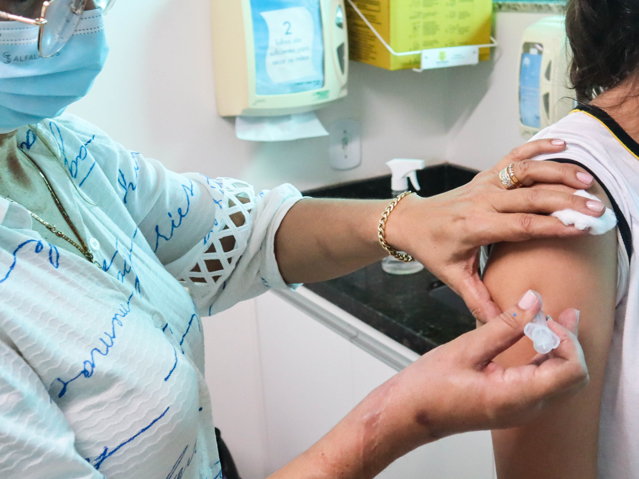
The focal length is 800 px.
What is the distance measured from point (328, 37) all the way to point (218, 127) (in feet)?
1.13

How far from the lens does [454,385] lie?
2.43ft

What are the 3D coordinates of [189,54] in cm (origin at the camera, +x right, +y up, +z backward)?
(-30, 43, -188)

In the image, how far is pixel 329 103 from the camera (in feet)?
6.81

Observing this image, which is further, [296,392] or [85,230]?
[296,392]

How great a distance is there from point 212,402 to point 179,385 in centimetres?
128

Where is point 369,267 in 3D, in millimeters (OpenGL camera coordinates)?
(120, -64, -1901)

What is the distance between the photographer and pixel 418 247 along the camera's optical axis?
100 cm

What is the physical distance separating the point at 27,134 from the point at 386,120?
4.19 feet

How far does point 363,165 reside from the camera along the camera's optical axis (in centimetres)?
219

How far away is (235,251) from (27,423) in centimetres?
51

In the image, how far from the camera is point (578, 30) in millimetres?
1012

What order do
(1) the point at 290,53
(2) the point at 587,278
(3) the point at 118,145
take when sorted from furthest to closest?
(1) the point at 290,53
(3) the point at 118,145
(2) the point at 587,278

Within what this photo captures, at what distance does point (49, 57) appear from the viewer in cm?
89

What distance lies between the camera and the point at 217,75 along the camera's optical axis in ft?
6.28

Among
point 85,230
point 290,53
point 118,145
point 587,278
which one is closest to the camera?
point 587,278

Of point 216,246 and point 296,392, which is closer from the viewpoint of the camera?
point 216,246

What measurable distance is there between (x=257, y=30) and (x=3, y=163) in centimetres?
94

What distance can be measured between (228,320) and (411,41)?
0.84 m

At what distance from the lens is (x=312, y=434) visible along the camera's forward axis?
2020mm

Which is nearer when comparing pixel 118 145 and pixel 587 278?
pixel 587 278

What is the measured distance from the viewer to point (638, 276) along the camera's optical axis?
835 mm

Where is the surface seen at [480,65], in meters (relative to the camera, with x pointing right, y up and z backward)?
(0.44, 0.48, -2.14)
